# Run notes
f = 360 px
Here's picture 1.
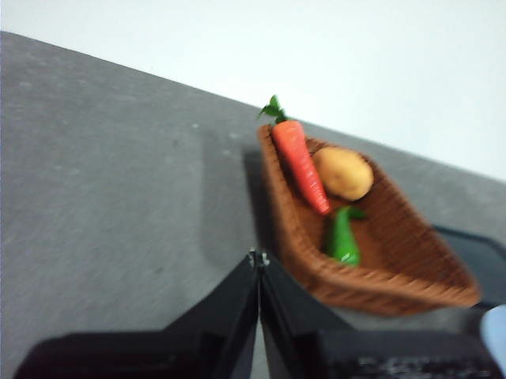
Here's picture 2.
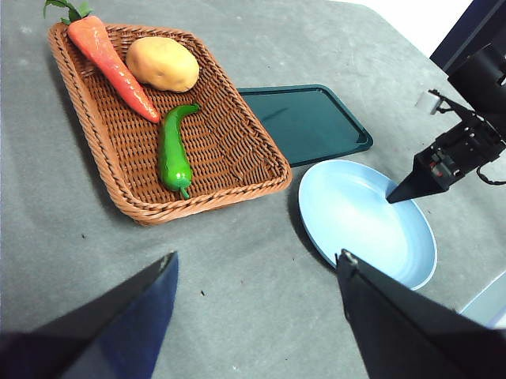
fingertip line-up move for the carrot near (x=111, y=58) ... Left 0.167m / up 0.068m
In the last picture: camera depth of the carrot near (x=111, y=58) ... 0.407m
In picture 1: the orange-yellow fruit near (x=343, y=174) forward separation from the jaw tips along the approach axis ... 0.340m
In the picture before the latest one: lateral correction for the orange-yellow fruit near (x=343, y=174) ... Right
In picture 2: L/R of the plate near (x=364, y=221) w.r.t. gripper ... Right
